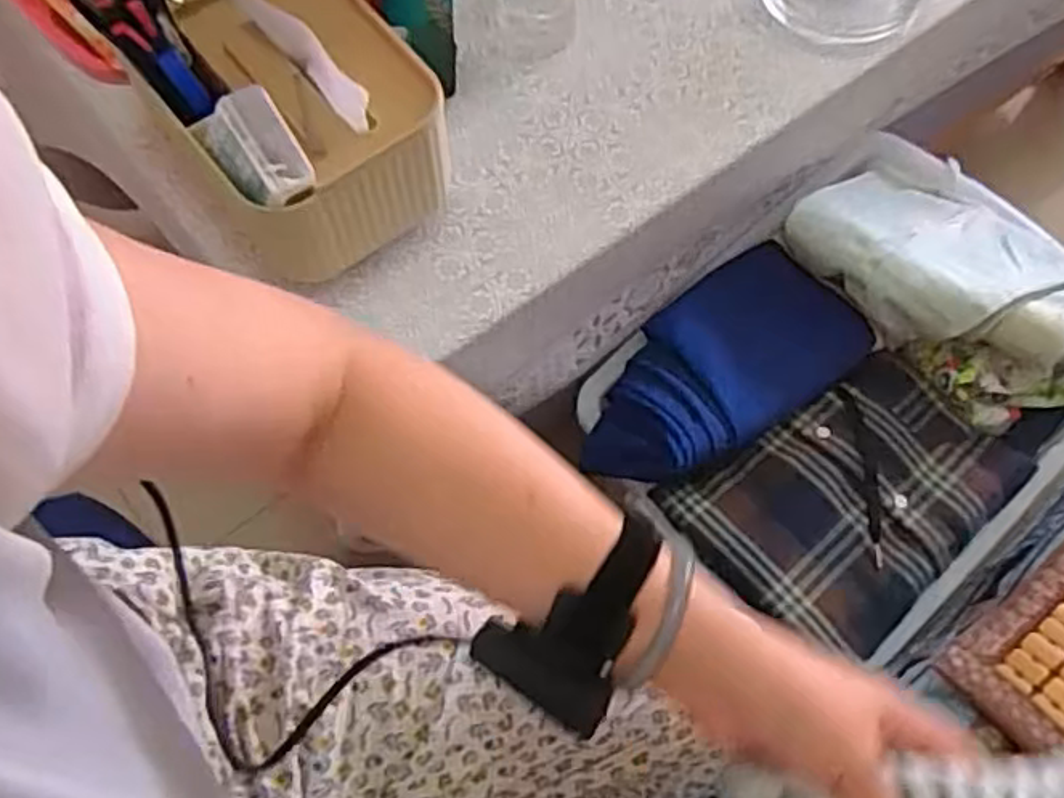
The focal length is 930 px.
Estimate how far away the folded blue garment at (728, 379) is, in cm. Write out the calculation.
Edges: (582, 467), (839, 292)
Physical size: about 27.1 cm
Apparent size = sqrt((839 - 582)^2 + (467 - 292)^2) = 311 px
Distance = focal length * physical size / apparent size = 930 * 27.1 / 311 = 81.0 cm
